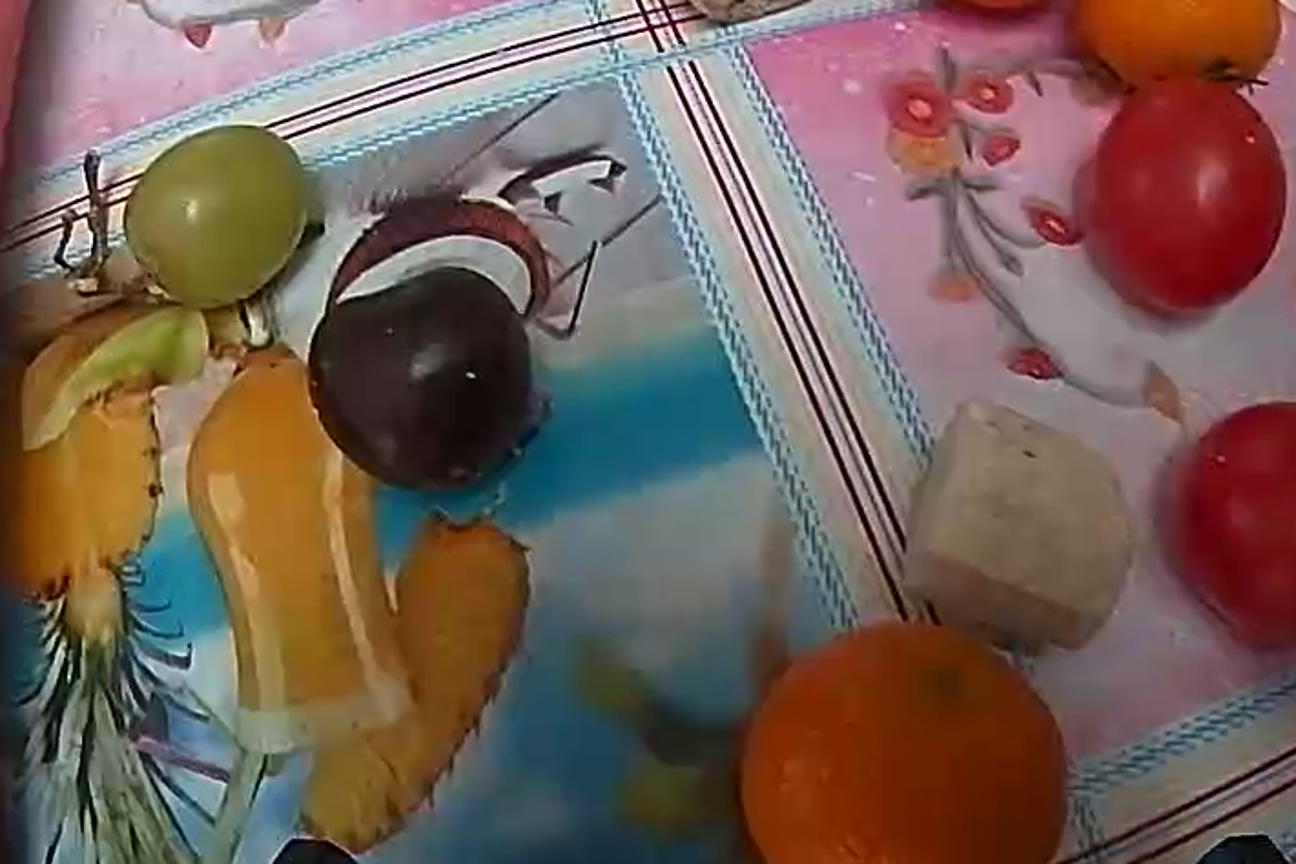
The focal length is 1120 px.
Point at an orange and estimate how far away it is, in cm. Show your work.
Position in the image: (897, 762)
Endpoints: (740, 779), (1065, 779)
Apparent size = 1065 - 740 = 325 px
Actual size ≈ 3.4 cm
Distance = focal length × actual size / apparent size = 1120 × 3.4 / 325 = 11.7 cm
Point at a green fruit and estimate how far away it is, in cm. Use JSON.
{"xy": [217, 212], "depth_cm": 13.8}
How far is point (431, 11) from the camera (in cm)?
17.4
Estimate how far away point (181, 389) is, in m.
0.149
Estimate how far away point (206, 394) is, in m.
0.149
